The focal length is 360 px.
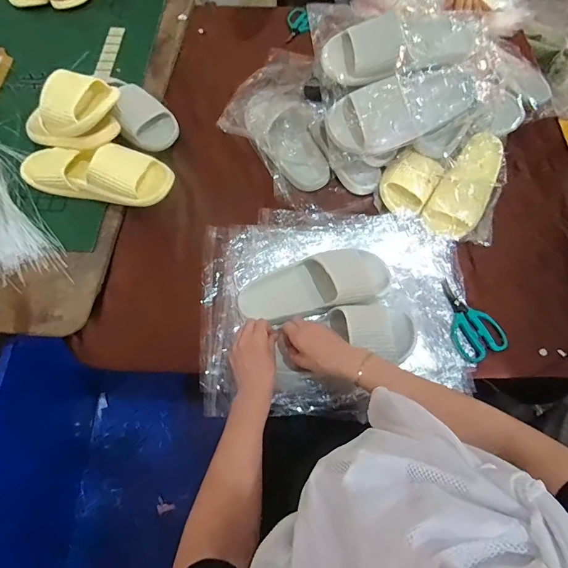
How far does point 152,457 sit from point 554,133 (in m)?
1.32

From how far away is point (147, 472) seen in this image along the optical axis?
1.05 meters

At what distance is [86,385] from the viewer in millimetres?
1013

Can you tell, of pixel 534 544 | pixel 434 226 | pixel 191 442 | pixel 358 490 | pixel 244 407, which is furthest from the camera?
pixel 191 442

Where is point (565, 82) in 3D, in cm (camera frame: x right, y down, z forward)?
(94.8, -67.8, 122.4)

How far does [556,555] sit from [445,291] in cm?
52.8

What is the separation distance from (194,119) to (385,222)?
0.49 m

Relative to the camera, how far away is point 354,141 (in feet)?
2.23

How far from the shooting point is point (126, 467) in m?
1.03

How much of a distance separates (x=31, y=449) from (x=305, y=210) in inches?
32.02

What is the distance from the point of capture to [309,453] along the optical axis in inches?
20.56

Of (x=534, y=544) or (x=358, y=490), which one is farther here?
(x=358, y=490)

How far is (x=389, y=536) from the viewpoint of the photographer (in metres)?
0.20

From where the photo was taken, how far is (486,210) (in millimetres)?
682

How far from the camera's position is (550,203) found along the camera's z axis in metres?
0.74

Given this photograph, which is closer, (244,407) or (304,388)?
(244,407)

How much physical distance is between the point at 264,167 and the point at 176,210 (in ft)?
0.67

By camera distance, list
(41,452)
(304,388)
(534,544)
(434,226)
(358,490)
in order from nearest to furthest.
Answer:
(534,544) → (358,490) → (304,388) → (434,226) → (41,452)

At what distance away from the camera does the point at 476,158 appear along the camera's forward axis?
728mm

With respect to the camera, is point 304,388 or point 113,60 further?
point 113,60

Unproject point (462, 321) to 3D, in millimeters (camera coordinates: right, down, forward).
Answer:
(316, 66, 643)

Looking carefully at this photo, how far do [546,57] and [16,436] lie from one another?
6.293ft

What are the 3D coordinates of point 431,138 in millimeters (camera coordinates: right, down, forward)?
(286, -283, 707)
